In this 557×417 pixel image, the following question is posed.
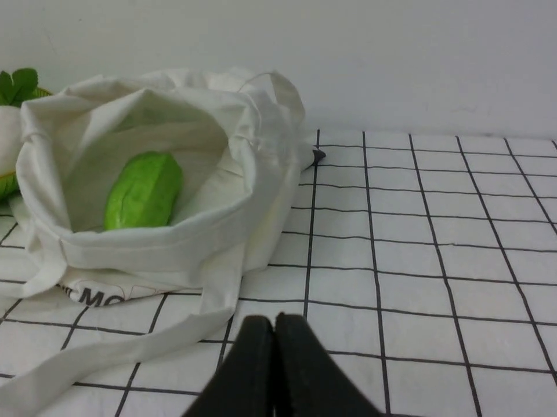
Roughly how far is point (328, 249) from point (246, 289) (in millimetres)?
78

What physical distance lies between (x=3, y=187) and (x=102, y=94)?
0.373 feet

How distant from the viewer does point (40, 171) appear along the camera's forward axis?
1.176 feet

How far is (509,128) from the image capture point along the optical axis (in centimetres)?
58.8

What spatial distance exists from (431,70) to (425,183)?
135 millimetres

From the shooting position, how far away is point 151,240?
0.32 m

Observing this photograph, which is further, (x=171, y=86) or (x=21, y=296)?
(x=171, y=86)

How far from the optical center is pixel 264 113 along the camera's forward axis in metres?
0.41

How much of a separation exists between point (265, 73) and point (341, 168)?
0.12 m

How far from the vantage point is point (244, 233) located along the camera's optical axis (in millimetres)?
359

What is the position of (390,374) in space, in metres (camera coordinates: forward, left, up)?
(0.309, -0.065, -0.097)

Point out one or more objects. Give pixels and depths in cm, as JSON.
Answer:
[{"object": "bag", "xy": [153, 260], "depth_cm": 32.9}]

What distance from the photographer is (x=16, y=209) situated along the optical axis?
0.43 meters

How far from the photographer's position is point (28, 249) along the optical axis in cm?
37.4

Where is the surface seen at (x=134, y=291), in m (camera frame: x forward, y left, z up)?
(0.350, 0.097, -0.056)

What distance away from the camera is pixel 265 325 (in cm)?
10.9

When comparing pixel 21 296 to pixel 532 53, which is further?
pixel 532 53

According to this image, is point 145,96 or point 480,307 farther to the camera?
point 145,96
